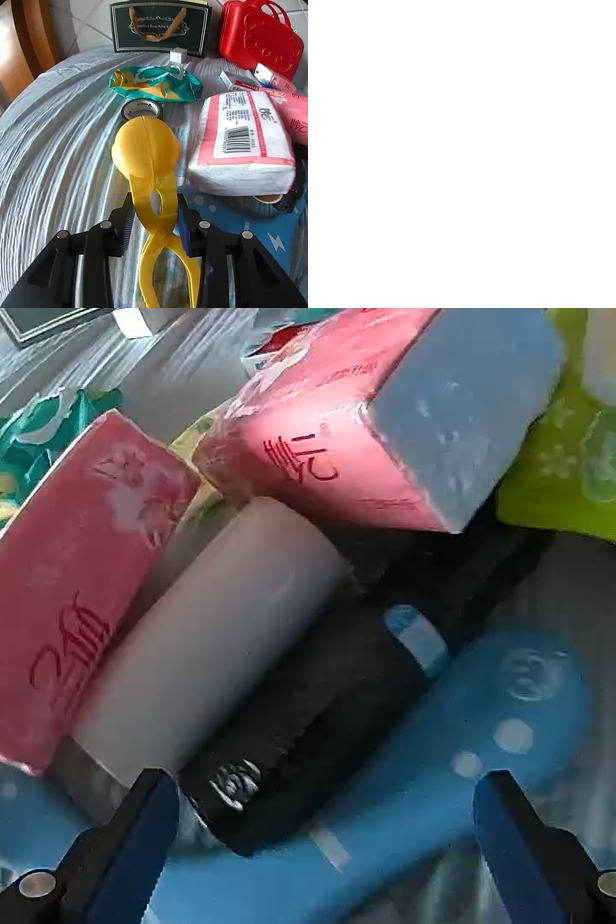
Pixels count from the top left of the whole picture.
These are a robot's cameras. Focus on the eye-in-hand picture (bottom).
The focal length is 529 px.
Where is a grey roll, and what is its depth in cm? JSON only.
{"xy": [216, 645], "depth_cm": 13.8}
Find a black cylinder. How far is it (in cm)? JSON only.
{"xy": [327, 714], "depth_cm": 13.8}
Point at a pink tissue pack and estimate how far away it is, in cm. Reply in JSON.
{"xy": [54, 636], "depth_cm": 12.3}
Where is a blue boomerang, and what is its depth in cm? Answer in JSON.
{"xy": [336, 876], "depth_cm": 13.6}
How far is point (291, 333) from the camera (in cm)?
25.6
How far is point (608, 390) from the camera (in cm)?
13.6
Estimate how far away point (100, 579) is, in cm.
13.2
